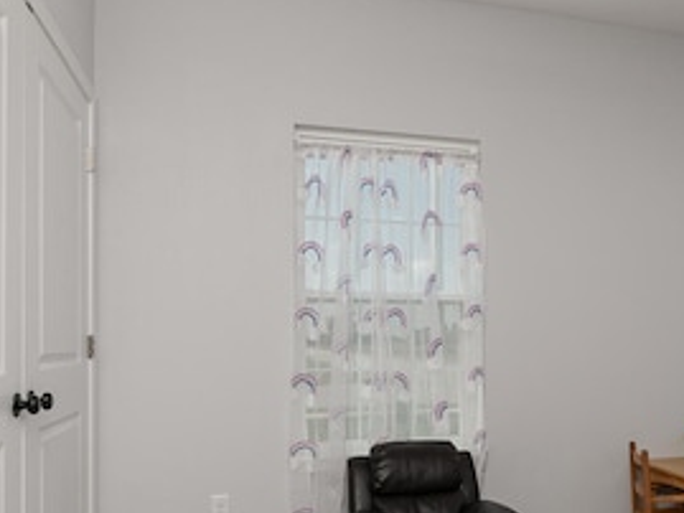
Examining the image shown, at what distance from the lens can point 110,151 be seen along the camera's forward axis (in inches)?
142

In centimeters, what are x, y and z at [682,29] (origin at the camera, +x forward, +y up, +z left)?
(406, 130, -196)

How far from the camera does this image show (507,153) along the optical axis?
153 inches

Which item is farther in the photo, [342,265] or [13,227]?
[342,265]

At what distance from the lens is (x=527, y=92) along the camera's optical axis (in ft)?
13.0

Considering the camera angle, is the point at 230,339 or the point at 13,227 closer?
the point at 13,227

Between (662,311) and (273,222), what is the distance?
2.22m

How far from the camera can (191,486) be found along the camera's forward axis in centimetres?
346

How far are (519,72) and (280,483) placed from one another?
2489 millimetres

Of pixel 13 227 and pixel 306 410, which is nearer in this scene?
pixel 13 227

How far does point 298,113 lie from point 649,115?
1.99 meters

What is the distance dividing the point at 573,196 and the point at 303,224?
1.49 metres

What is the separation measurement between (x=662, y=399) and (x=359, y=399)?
1760 millimetres

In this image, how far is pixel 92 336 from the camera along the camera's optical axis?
11.2ft

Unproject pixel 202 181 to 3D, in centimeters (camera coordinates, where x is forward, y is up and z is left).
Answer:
(365, 33, 62)

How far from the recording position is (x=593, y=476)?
3.73 metres

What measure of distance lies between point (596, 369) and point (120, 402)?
2428 millimetres

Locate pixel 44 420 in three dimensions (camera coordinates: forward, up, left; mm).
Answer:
(2616, -572, 981)

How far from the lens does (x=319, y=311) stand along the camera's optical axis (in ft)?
11.9

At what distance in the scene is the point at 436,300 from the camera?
369cm

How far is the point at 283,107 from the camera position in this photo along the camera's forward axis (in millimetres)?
3745
